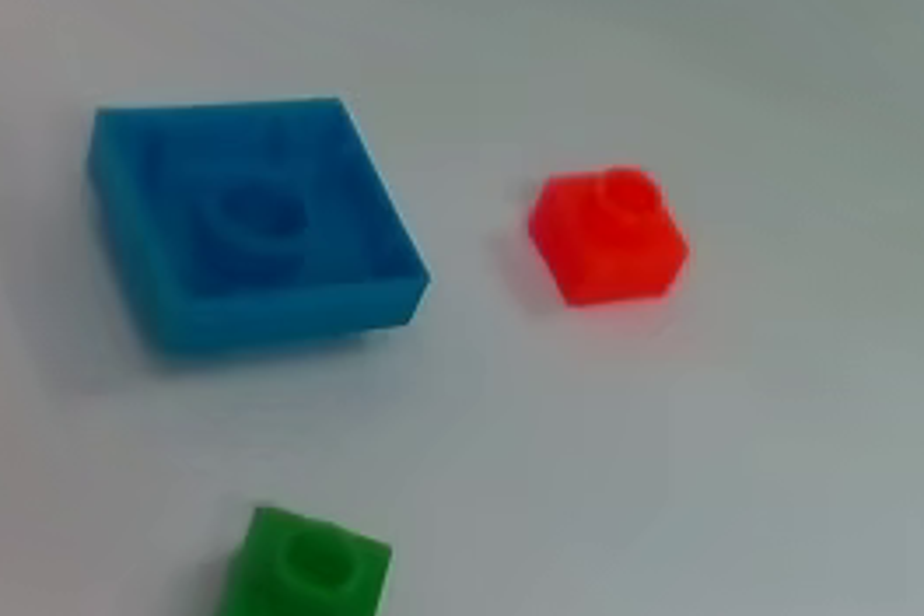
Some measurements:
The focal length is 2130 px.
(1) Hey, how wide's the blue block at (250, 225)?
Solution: Somewhere near 34 mm.
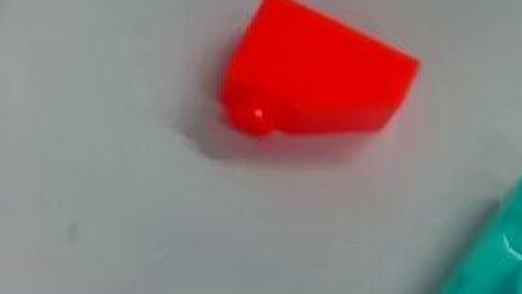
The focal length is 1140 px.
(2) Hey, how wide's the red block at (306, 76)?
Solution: Somewhere near 22 mm.
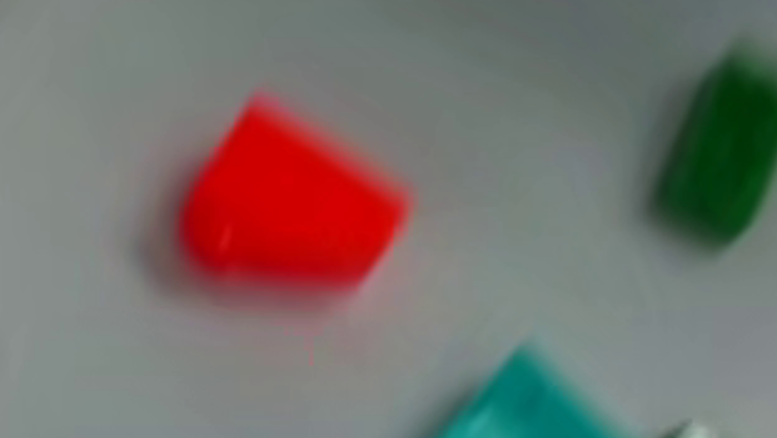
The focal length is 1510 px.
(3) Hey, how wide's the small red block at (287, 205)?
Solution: Somewhere near 31 mm.
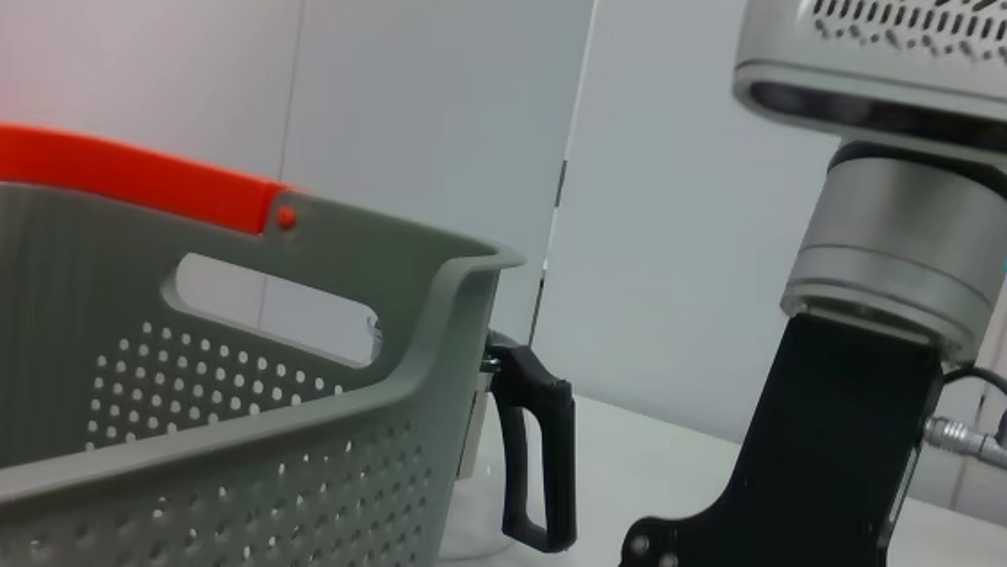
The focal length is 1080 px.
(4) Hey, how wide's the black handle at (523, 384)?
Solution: Somewhere near 40 mm.
